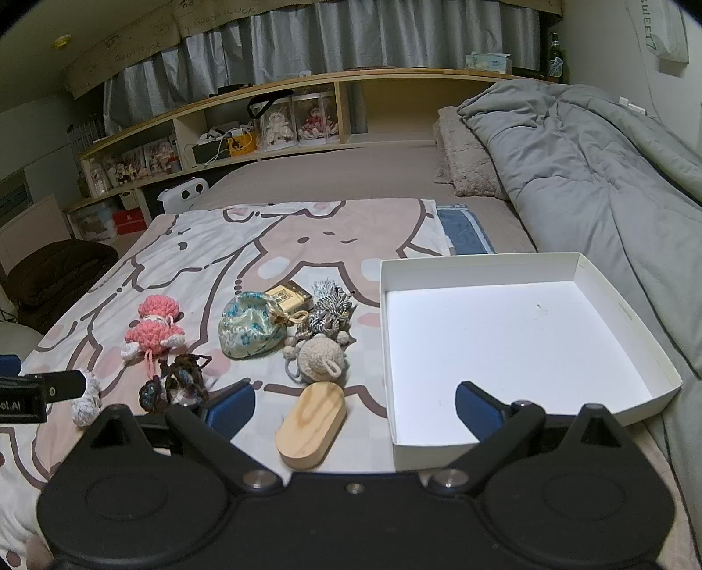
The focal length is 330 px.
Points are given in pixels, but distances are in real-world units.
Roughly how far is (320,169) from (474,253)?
2.132ft

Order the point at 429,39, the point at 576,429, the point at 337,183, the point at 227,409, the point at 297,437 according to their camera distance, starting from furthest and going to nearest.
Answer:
the point at 429,39 > the point at 337,183 > the point at 297,437 > the point at 227,409 > the point at 576,429

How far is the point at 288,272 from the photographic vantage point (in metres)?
0.517

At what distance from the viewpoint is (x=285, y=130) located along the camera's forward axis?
118.0 centimetres

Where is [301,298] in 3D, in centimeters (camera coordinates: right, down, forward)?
(-7.6, -1.0, 43.6)

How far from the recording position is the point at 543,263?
426mm

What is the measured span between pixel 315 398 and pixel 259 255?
348mm

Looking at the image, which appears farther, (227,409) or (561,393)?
(561,393)

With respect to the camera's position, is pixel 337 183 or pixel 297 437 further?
pixel 337 183

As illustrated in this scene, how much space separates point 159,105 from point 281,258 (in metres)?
1.522

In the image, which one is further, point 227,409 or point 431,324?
point 431,324

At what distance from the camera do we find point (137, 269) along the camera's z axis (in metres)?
0.560

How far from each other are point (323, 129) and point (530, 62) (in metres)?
1.013

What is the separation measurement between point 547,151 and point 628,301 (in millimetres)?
439

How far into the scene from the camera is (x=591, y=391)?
281 mm

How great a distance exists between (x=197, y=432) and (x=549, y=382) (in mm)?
344

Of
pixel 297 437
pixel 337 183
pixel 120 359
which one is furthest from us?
pixel 337 183

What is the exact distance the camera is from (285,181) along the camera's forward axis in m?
0.916

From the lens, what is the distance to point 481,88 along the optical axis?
110.9 centimetres

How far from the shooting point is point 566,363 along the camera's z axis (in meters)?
0.319

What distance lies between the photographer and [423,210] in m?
0.634

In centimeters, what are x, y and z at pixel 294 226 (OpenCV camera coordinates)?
(-13.0, -16.2, 64.6)

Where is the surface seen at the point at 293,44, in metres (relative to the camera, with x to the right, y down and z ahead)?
(-0.290, -1.168, 1.098)
